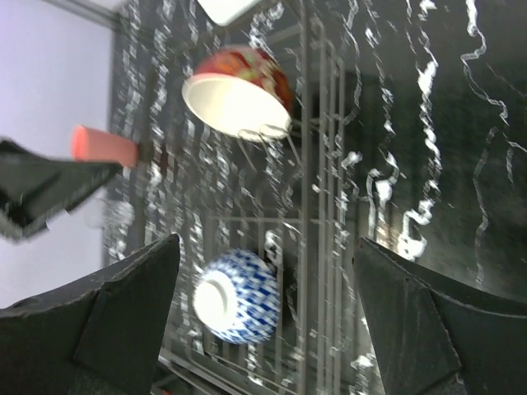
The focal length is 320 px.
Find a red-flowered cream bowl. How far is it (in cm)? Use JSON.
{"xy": [239, 92], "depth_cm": 30.8}
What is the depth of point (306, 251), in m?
0.377
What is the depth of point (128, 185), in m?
0.683
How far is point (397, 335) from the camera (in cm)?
9.6
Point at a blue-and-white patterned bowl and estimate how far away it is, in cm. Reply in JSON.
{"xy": [236, 294], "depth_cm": 35.8}
